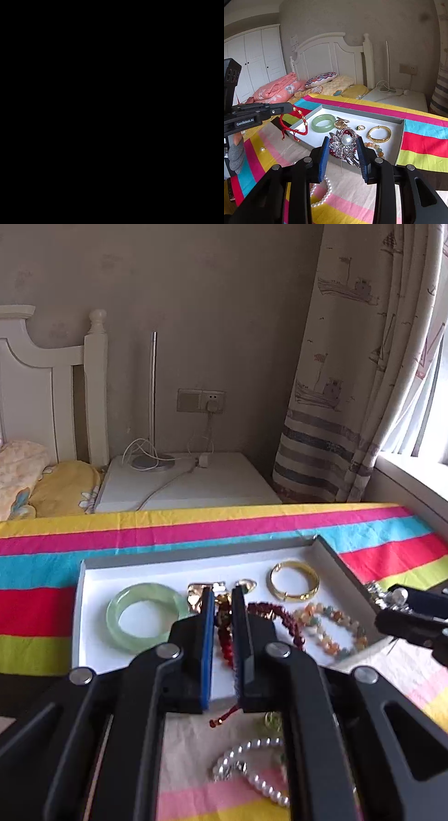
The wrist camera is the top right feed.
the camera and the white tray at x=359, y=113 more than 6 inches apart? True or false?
True

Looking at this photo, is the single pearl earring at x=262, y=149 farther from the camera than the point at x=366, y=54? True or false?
False

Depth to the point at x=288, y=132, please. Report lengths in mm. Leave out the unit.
284

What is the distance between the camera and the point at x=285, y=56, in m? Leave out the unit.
1.897

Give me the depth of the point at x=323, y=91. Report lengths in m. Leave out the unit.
0.936

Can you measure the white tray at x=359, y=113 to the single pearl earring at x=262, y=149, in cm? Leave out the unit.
32.9

